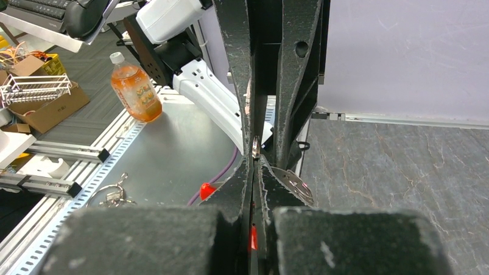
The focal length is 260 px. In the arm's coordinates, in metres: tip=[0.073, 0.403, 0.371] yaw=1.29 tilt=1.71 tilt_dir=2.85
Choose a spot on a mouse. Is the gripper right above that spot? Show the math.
Mouse: at (86, 6)
Spot straight below the gripper: below the picture
Gap right in the picture ≈ -0.273 m
Gap up in the picture ≈ 0.342 m
Picture right, in the arm's axes = (cos(yaw), sin(yaw)) = (cos(1.29), sin(1.29)) = (0.277, 0.961)
Picture up, in the arm's axes = (-sin(yaw), cos(yaw)) = (-0.961, 0.277)
Move = gap right × picture right + gap up × picture up = -0.273 × (0.277, 0.961) + 0.342 × (-0.961, 0.277) = (-0.404, -0.168) m
New position = tip + move = (0.073, 0.403) + (-0.404, -0.168) = (-0.331, 0.235) m
Length of the move = √((-0.404)² + (-0.168)²) = 0.438 m
Lined up (within 0.02 m)? 0.438 ≥ 0.02, so no
